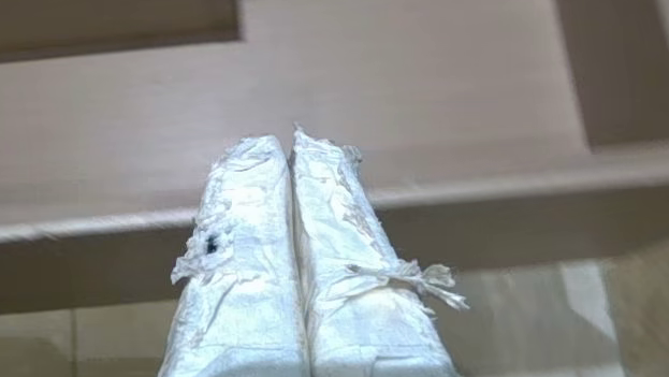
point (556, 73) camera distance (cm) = 54
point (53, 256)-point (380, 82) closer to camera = point (53, 256)
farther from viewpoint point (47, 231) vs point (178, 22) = point (178, 22)
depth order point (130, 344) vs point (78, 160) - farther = point (130, 344)
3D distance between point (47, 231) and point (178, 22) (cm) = 28
